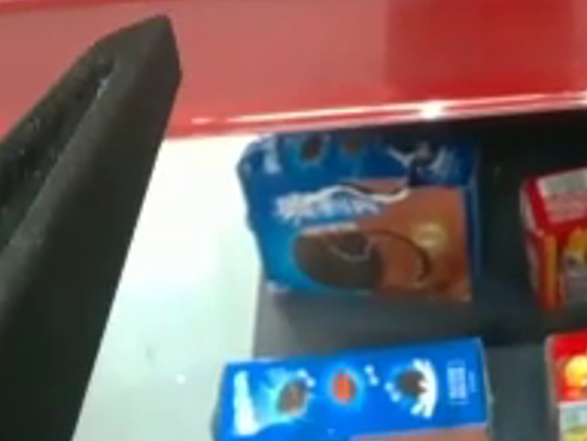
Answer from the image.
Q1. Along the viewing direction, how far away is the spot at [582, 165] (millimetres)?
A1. 584 mm

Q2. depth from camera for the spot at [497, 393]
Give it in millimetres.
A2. 570 mm

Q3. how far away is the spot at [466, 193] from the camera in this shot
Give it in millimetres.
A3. 566 mm

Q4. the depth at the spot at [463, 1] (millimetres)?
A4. 229 mm

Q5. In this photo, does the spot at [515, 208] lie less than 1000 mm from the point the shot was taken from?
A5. yes

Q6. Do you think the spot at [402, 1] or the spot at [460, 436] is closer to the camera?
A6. the spot at [402, 1]

